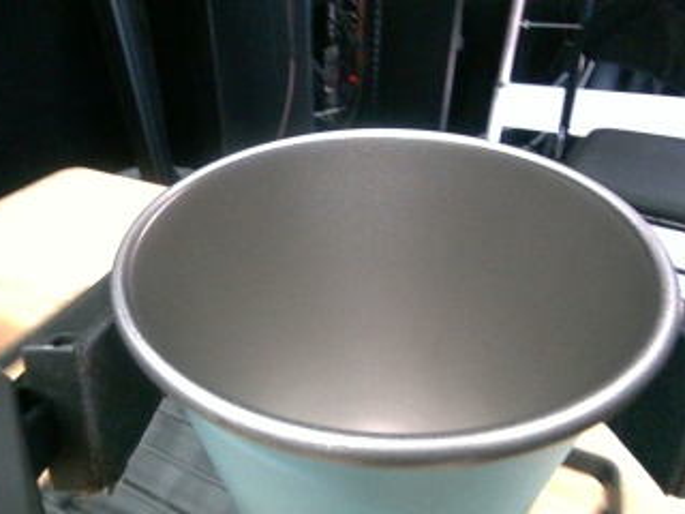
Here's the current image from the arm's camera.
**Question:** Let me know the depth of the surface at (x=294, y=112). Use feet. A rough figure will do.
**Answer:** 5

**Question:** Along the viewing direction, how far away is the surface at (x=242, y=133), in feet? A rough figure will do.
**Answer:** 4

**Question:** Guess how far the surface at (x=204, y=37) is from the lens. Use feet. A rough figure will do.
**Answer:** 4

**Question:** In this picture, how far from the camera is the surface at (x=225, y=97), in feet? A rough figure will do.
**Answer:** 4

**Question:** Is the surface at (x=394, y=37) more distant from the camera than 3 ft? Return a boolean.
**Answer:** True

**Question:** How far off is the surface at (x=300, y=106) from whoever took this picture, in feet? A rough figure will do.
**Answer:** 5

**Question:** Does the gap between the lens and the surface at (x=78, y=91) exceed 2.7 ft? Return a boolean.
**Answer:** True

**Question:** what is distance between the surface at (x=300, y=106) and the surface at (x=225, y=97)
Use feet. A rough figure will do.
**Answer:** 1

